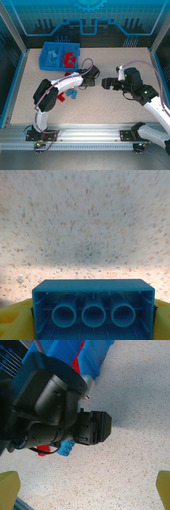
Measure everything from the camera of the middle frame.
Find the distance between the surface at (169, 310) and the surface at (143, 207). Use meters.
0.120 m
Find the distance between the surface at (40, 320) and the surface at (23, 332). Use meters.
0.016 m
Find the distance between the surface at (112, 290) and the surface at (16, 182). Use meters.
0.156 m
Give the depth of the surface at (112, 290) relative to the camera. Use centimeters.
7.3 cm
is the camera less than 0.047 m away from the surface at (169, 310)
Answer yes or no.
no
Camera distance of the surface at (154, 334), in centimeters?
7.3 cm
